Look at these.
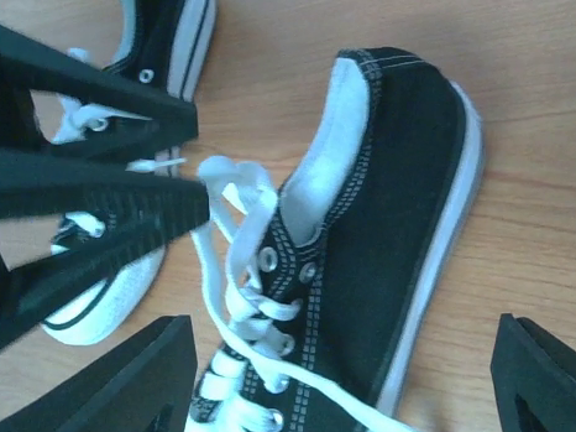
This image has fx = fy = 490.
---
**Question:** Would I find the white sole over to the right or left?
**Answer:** right

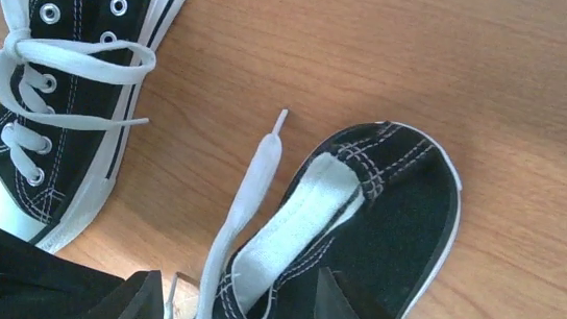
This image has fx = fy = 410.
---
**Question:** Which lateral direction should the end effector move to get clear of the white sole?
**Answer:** right

